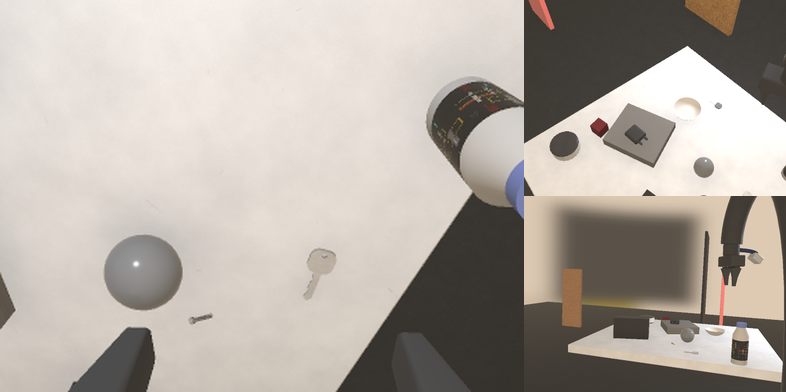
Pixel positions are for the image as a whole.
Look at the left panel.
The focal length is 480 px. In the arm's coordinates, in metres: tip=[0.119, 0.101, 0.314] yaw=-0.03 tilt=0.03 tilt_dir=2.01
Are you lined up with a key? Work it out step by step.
Key: at (319, 268)
Where the gripper would land: (284, 102)
Error right in the image ~ 0.032 m
Error up in the image ~ -0.127 m
Image right, in the arm's axes = (cos(yaw), sin(yaw)) = (cos(-0.03), sin(-0.03)) = (1.000, -0.030)
Image up, in the arm's axes = (-sin(yaw), cos(yaw)) = (0.030, 1.000)
Move = error right * image right + error up * image up = 0.032 * (1.000, -0.030) + (-0.127) * (0.030, 1.000) = (0.028, -0.128) m
New position = tip + move = (0.119, 0.101) + (0.028, -0.128) = (0.147, -0.027) m
Length of the move = sqrt(0.028**2 + (-0.128)**2) = 0.131 m
Lined up (within 0.02 m)? 0.131 >= 0.02, so no
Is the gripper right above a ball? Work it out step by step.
Ball: at (143, 273)
Where the gripper would land: (284, 102)
Error right in the image ~ -0.094 m
Error up in the image ~ -0.104 m
Image right, in the arm's axes = (cos(yaw), sin(yaw)) = (cos(-0.03), sin(-0.03)) = (1.000, -0.030)
Image up, in the arm's axes = (-sin(yaw), cos(yaw)) = (0.030, 1.000)
Move = error right * image right + error up * image up = -0.094 * (1.000, -0.030) + (-0.104) * (0.030, 1.000) = (-0.097, -0.101) m
New position = tip + move = (0.119, 0.101) + (-0.097, -0.101) = (0.022, 0.000) m
Length of the move = sqrt((-0.097)**2 + (-0.101)**2) = 0.140 m
Lined up (within 0.02 m)? 0.140 >= 0.02, so no
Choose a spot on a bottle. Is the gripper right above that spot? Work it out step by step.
Bottle: at (506, 150)
Where the gripper would land: (284, 102)
Error right in the image ~ 0.105 m
Error up in the image ~ 0.006 m, ignoring height (the point only appears below the landing spot because of the viewpoint)
Image right, in the arm's axes = (cos(yaw), sin(yaw)) = (cos(-0.03), sin(-0.03)) = (1.000, -0.030)
Image up, in the arm's axes = (-sin(yaw), cos(yaw)) = (0.030, 1.000)
Move = error right * image right + error up * image up = 0.105 * (1.000, -0.030) + 0.006 * (0.030, 1.000) = (0.105, 0.003) m
New position = tip + move = (0.119, 0.101) + (0.105, 0.003) = (0.224, 0.104) m
Length of the move = sqrt(0.105**2 + 0.003**2) = 0.105 m
Lined up (within 0.02 m)? 0.105 >= 0.02, so no
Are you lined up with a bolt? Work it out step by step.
Bolt: at (199, 319)
Where the gripper would land: (284, 102)
Error right in the image ~ -0.067 m
Error up in the image ~ -0.181 m
Image right, in the arm's axes = (cos(yaw), sin(yaw)) = (cos(-0.03), sin(-0.03)) = (1.000, -0.030)
Image up, in the arm's axes = (-sin(yaw), cos(yaw)) = (0.030, 1.000)
Move = error right * image right + error up * image up = -0.067 * (1.000, -0.030) + (-0.181) * (0.030, 1.000) = (-0.072, -0.179) m
New position = tip + move = (0.119, 0.101) + (-0.072, -0.179) = (0.047, -0.078) m
Length of the move = sqrt((-0.072)**2 + (-0.179)**2) = 0.193 m
Lined up (within 0.02 m)? 0.193 >= 0.02, so no
